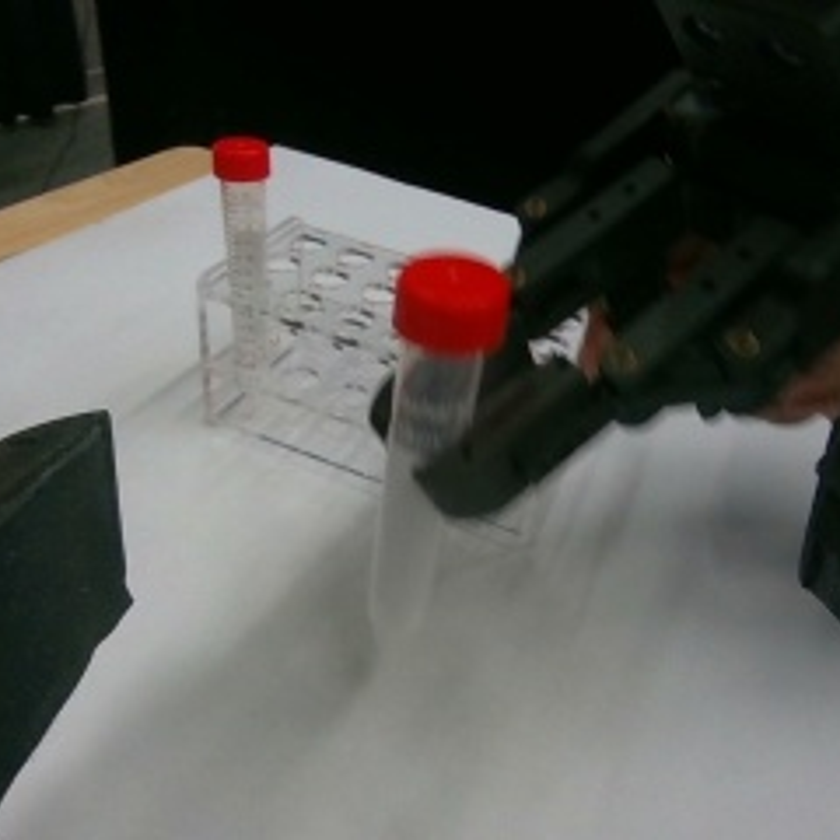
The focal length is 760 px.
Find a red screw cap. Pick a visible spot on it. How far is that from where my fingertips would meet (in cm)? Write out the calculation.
Where the fingertips would meet: at (456, 471), depth ≈ 11.4 cm
Red screw cap: at (449, 309), depth ≈ 13.4 cm
Ahead = object depth − fingertip depth = 13.4 − 11.4 = 2.0 cm
Right of the fingertips ≈ 0.1 cm
Down from the fingertips ≈ -2.7 cm
Straight-line distance = √(ahead² + right² + down²) = √(2.0² + 0.1² + (-2.7)²) = 3.4 cm
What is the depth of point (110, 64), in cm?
136.8
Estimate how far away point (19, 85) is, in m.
2.250
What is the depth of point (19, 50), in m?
2.203
